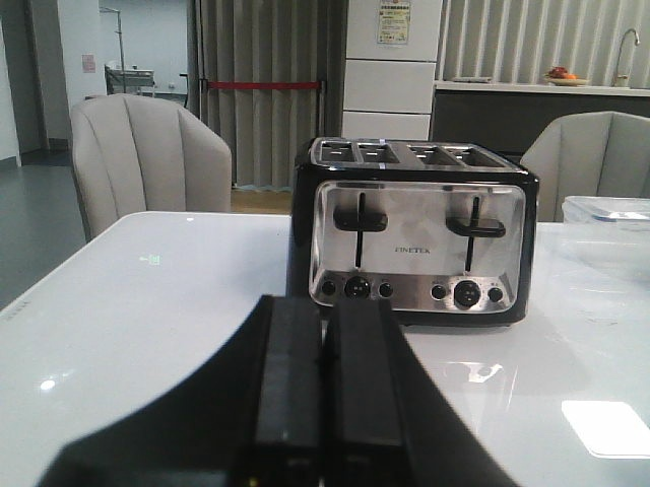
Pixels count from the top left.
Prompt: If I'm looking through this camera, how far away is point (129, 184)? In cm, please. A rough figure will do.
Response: The camera is 153 centimeters from point (129, 184).

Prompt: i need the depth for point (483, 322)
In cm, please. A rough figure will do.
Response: It's about 53 centimeters away.

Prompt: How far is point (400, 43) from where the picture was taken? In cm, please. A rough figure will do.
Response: Roughly 334 centimeters.

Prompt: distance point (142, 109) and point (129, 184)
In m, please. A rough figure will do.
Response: My estimate is 0.25 meters.

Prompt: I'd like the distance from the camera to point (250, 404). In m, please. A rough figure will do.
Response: Roughly 0.07 meters from the viewpoint.

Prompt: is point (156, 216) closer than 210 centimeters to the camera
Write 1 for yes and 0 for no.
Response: 1

